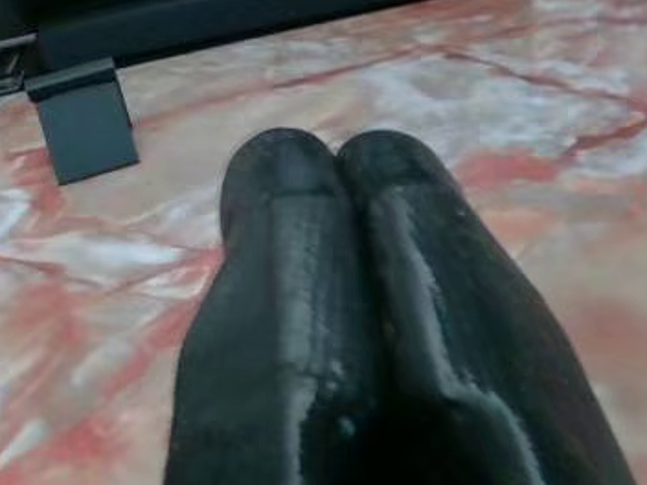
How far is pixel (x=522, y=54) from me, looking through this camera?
Approximately 62.1 centimetres.
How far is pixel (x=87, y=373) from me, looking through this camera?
Approximately 36.5 centimetres.
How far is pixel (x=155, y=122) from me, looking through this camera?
Approximately 61.2 centimetres.
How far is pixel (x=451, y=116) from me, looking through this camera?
Approximately 54.5 centimetres.
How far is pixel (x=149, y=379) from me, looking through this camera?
Approximately 35.7 centimetres.
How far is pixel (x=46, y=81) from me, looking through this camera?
Approximately 52.5 centimetres.
